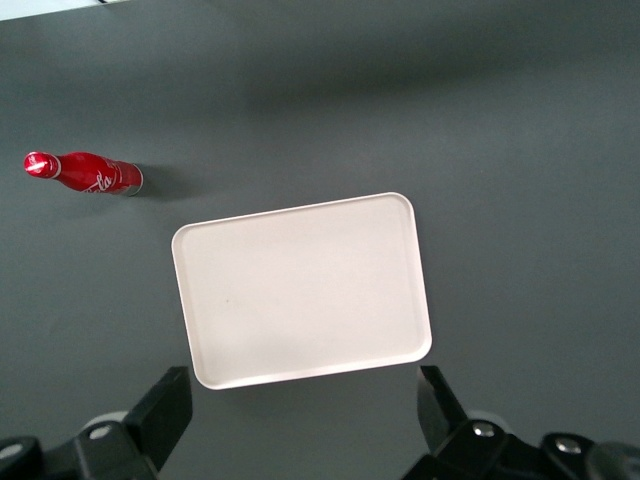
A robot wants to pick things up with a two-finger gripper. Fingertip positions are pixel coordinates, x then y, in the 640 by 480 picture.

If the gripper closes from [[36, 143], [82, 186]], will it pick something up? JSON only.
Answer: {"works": true}

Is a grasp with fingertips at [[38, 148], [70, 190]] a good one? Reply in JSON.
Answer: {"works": true}

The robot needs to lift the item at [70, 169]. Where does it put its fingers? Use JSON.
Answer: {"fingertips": [[35, 143], [76, 193]]}

